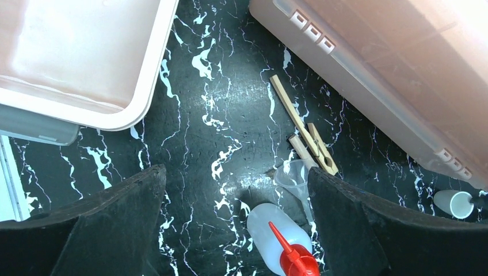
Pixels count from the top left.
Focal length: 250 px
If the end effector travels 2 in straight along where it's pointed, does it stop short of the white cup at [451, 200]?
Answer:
yep
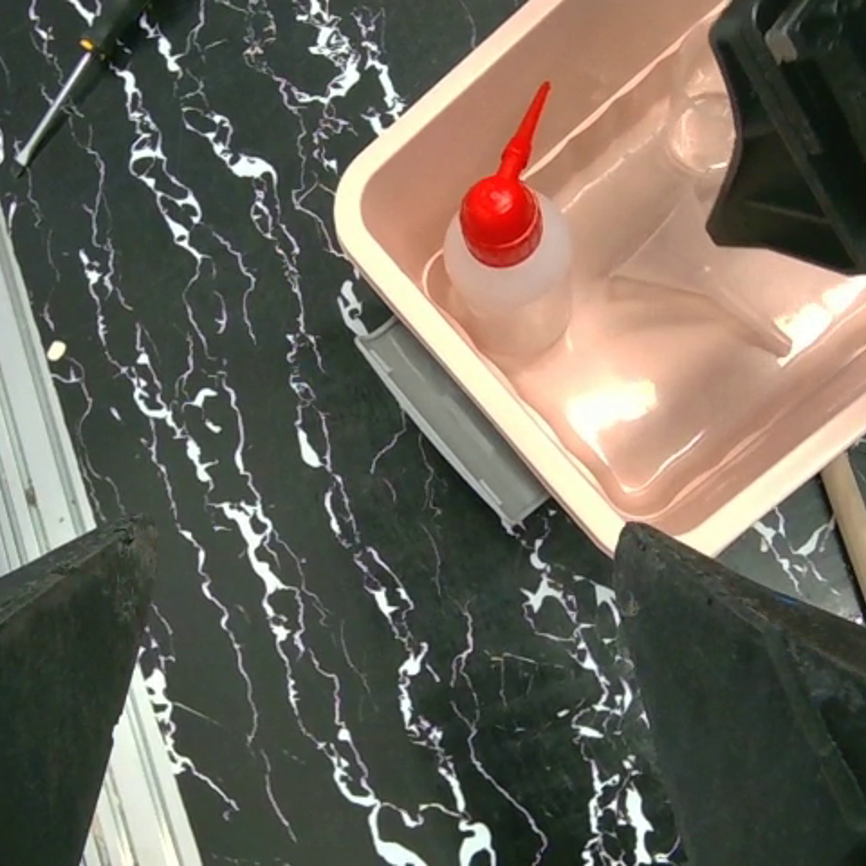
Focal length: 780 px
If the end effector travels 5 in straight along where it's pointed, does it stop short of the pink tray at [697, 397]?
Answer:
yep
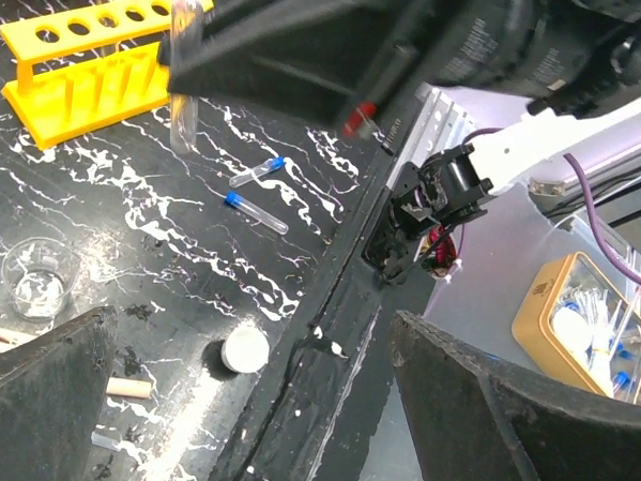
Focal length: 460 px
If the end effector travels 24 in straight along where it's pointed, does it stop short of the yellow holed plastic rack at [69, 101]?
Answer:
nope
